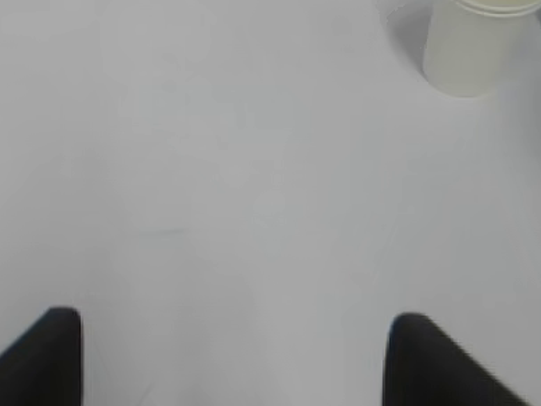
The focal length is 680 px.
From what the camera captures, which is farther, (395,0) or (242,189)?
(395,0)

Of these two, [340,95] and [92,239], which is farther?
[340,95]

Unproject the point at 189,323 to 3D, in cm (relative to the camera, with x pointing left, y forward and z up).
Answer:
(4.4, 37.5, -6.5)

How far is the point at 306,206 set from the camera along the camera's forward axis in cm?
42.5

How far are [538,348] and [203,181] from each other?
0.21 metres

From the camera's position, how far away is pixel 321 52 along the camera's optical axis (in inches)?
20.12

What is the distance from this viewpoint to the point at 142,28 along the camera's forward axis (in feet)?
1.70

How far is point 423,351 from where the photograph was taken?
4.04 inches

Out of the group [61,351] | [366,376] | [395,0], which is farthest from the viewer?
[395,0]

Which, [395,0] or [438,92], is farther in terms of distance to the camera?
[395,0]

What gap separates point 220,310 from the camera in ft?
1.25

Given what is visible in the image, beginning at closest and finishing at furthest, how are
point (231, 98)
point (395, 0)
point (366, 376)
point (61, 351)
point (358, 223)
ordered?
1. point (61, 351)
2. point (366, 376)
3. point (358, 223)
4. point (231, 98)
5. point (395, 0)

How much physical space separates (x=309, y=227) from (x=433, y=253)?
0.07 meters

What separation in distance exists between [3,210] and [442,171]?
0.910ft

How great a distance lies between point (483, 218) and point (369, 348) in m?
0.12

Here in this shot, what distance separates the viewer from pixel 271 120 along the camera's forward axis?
0.47m

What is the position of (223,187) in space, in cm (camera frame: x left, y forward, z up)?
(3.0, 43.1, 1.0)

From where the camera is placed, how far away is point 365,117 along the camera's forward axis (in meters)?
0.47

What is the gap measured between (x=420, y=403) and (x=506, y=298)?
1.034 feet

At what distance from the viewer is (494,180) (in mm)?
447

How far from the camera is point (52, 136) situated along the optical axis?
17.61 inches

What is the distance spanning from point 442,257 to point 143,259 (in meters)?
0.17

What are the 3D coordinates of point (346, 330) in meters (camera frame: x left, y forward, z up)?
(-0.041, 0.379, -0.068)
